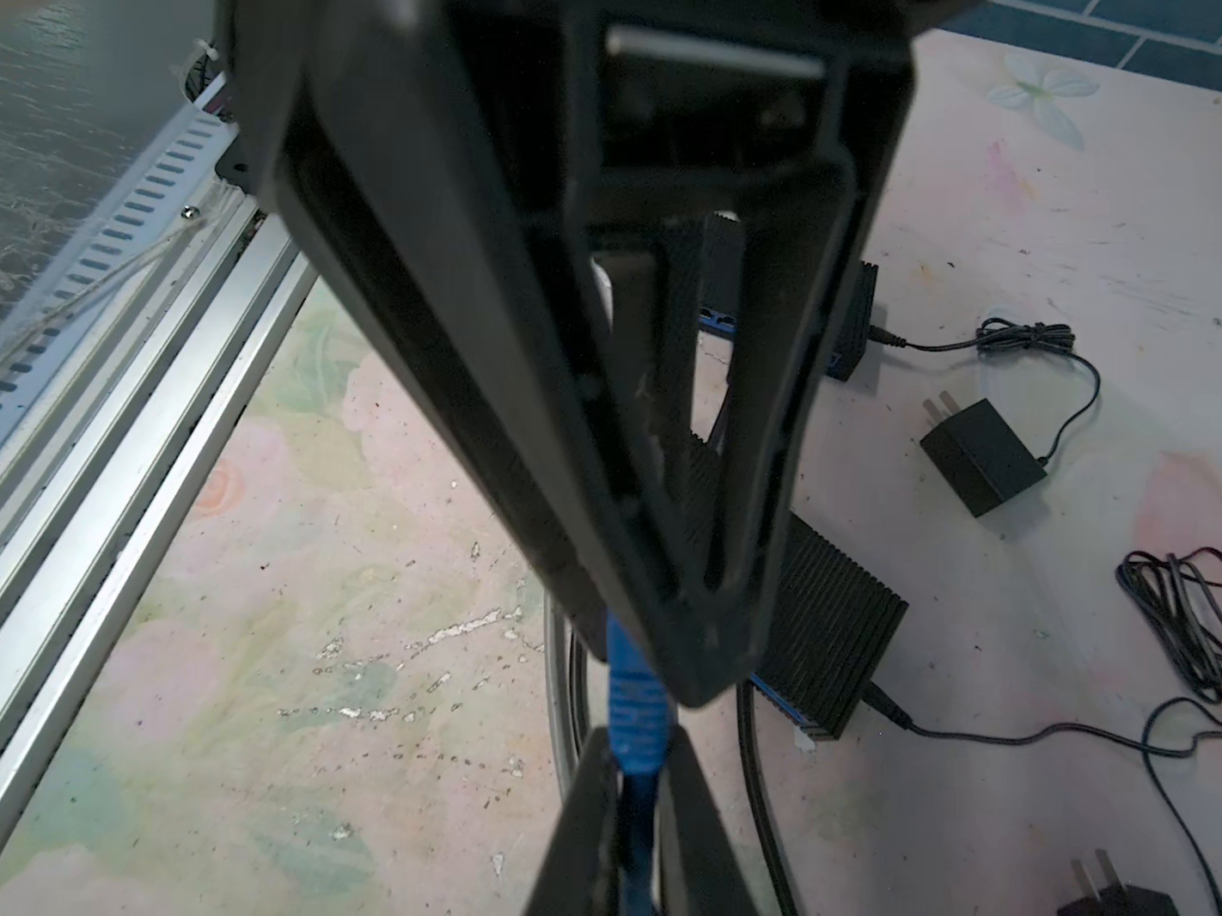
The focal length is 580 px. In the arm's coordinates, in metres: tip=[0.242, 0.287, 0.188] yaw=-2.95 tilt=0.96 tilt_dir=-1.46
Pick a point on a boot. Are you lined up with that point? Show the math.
Boot: pixel (632, 702)
Where the gripper would land if lowered straight down: (622, 757)
Offset right in the picture ≈ 0.000 m
Offset up in the picture ≈ 0.007 m
Picture right, in the arm's axes = (cos(yaw), sin(yaw)) = (cos(-2.95), sin(-2.95)) = (-0.982, -0.190)
Picture up, in the arm's axes = (-sin(yaw), cos(yaw)) = (0.190, -0.982)
Move = offset right · picture right + offset up · picture up = 0.000 · (-0.982, -0.190) + 0.007 · (0.190, -0.982) = (0.001, -0.007) m
Target = tip + move = (0.242, 0.287) + (0.001, -0.007) = (0.243, 0.280) m
Distance to move = √(0.001² + (-0.007)²) = 0.007 m
Lined up (within 0.02 m)? 0.007 < 0.02, so yes
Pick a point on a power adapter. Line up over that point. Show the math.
Power adapter: pixel (985, 457)
Where the gripper would land if lowered straight down: (622, 757)
Offset right in the picture ≈ 0.210 m
Offset up in the picture ≈ 0.128 m
Picture right, in the arm's axes = (cos(yaw), sin(yaw)) = (cos(-2.95), sin(-2.95)) = (-0.982, -0.190)
Picture up, in the arm's axes = (-sin(yaw), cos(yaw)) = (0.190, -0.982)
Move = offset right · picture right + offset up · picture up = 0.210 · (-0.982, -0.190) + 0.128 · (0.190, -0.982) = (-0.182, -0.166) m
Target = tip + move = (0.242, 0.287) + (-0.182, -0.166) = (0.060, 0.121) m
Distance to move = √((-0.182)² + (-0.166)²) = 0.246 m
Lined up before moving (within 0.02 m)? 0.246 ≥ 0.02, so no
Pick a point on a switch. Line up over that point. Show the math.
Switch: pixel (833, 626)
Where the gripper would land if lowered straight down: (622, 757)
Offset right in the picture ≈ 0.111 m
Offset up in the picture ≈ 0.046 m
Picture right, in the arm's axes = (cos(yaw), sin(yaw)) = (cos(-2.95), sin(-2.95)) = (-0.982, -0.190)
Picture up, in the arm's axes = (-sin(yaw), cos(yaw)) = (0.190, -0.982)
Move = offset right · picture right + offset up · picture up = 0.111 · (-0.982, -0.190) + 0.046 · (0.190, -0.982) = (-0.100, -0.066) m
Target = tip + move = (0.242, 0.287) + (-0.100, -0.066) = (0.142, 0.221) m
Distance to move = √((-0.100)² + (-0.066)²) = 0.120 m
Lined up before moving (within 0.02 m)? 0.120 ≥ 0.02, so no
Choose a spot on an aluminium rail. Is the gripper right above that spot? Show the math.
Aluminium rail: pixel (58, 384)
Where the gripper would land if lowered straight down: (622, 757)
Offset right in the picture ≈ -0.272 m
Offset up in the picture ≈ 0.160 m
Picture right, in the arm's axes = (cos(yaw), sin(yaw)) = (cos(-2.95), sin(-2.95)) = (-0.982, -0.190)
Picture up, in the arm's axes = (-sin(yaw), cos(yaw)) = (0.190, -0.982)
Move = offset right · picture right + offset up · picture up = -0.272 · (-0.982, -0.190) + 0.160 · (0.190, -0.982) = (0.298, -0.105) m
Target = tip + move = (0.242, 0.287) + (0.298, -0.105) = (0.540, 0.182) m
Distance to move = √(0.298² + (-0.105)²) = 0.316 m
Lined up (within 0.02 m)? 0.316 ≥ 0.02, so no
